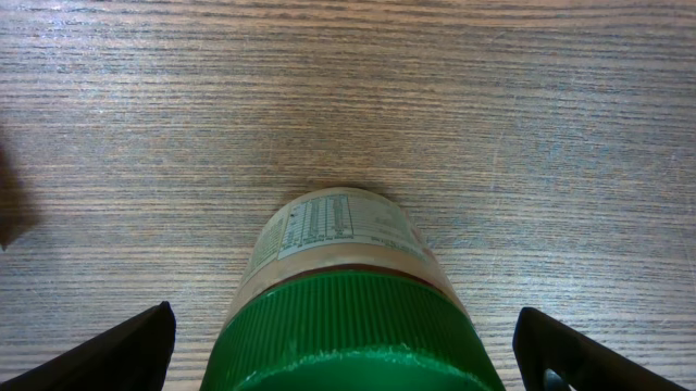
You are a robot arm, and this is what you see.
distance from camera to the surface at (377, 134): 0.128 meters
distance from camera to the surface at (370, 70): 0.120 meters
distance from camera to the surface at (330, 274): 0.078 meters
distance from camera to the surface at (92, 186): 0.129 meters
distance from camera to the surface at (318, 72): 0.120 meters
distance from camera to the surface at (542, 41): 0.120 meters
